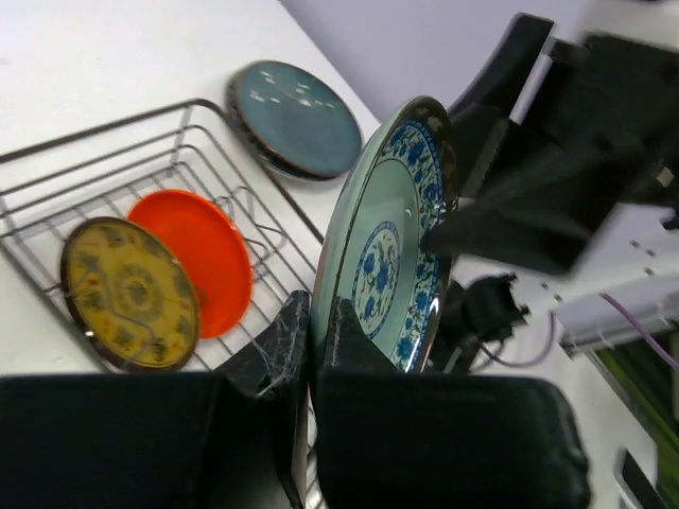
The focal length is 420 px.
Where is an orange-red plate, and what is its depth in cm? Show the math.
Position in the image: (204, 239)
Opposite edges: (162, 189), (240, 318)
Span in pixels = sqrt((240 - 162)^2 + (318 - 189)^2) = 151 px
Real span ≈ 13.8 cm
Depth = focal length * real span / span in pixels = 420 * 13.8 / 151 = 38.4 cm
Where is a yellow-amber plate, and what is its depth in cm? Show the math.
Position in the image: (128, 291)
Opposite edges: (77, 228), (183, 365)
Span in pixels = sqrt((183 - 77)^2 + (365 - 228)^2) = 173 px
Real span ≈ 14.7 cm
Depth = focal length * real span / span in pixels = 420 * 14.7 / 173 = 35.7 cm
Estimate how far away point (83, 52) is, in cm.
51.3
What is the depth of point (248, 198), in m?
0.563
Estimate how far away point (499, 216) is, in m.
0.185
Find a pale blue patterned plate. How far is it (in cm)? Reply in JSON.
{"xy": [397, 193], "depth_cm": 18.5}
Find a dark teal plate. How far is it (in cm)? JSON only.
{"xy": [293, 113], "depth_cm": 63.8}
